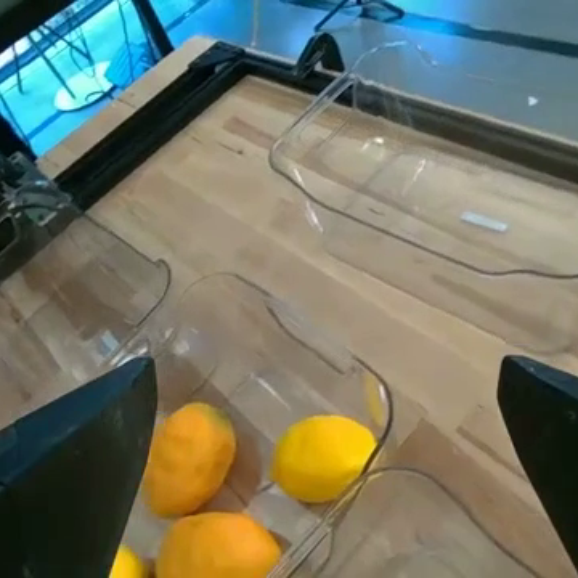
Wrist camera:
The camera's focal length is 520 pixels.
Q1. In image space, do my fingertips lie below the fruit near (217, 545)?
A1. No.

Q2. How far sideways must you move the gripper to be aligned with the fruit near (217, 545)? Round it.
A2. 5cm left.

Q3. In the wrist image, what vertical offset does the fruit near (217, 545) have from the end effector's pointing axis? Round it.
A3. A correction of 19cm down.

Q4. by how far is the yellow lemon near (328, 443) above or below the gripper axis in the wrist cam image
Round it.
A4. Estimate: 14cm down.

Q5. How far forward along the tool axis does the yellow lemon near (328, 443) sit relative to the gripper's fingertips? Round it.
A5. 17cm from the fingertips.

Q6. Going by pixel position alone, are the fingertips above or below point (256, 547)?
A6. The fingertips appear above point (256, 547) in the image.

